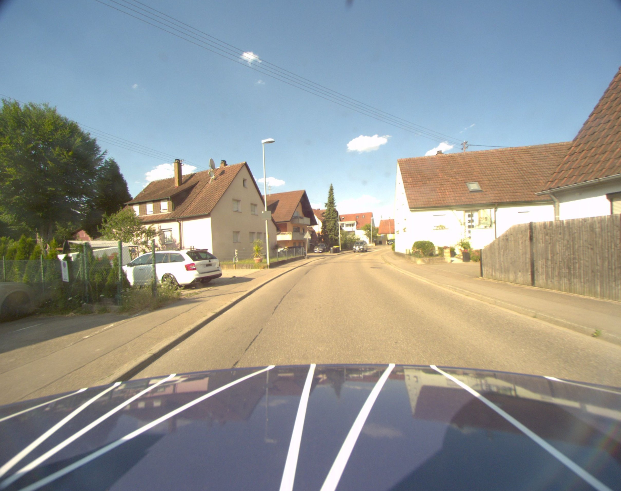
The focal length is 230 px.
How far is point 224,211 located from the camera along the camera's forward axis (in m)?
19.8

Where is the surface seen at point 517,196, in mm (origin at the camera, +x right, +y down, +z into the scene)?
(16333, -3900, 18298)

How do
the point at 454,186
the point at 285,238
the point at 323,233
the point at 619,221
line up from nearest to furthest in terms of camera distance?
the point at 619,221 < the point at 454,186 < the point at 285,238 < the point at 323,233

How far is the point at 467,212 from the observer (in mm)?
18025

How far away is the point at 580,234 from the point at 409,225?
14.9 m

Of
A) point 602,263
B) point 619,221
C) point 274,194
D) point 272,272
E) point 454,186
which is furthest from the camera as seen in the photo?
point 274,194

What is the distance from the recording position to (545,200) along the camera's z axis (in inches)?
279

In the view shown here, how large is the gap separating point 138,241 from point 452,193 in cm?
2580

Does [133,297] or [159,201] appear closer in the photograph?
[133,297]

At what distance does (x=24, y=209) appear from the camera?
79.4 ft

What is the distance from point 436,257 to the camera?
17860 mm

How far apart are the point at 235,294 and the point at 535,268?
351 inches

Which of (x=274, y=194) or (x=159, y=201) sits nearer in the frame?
(x=159, y=201)

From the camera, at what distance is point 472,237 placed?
57.5 ft

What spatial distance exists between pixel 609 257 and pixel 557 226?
257 cm

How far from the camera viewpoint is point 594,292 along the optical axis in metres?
5.08

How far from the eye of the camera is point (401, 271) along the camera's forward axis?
49.3 ft

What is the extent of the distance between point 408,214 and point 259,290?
16195 mm

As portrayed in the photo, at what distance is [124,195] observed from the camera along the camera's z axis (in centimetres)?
3410

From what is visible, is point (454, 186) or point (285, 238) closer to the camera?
point (454, 186)

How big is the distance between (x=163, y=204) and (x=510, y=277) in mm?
24013

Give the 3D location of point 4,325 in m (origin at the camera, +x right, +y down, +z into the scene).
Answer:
(-7.84, 2.06, 6.06)

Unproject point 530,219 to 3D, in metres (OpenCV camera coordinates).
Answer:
(17.11, -1.99, 17.96)
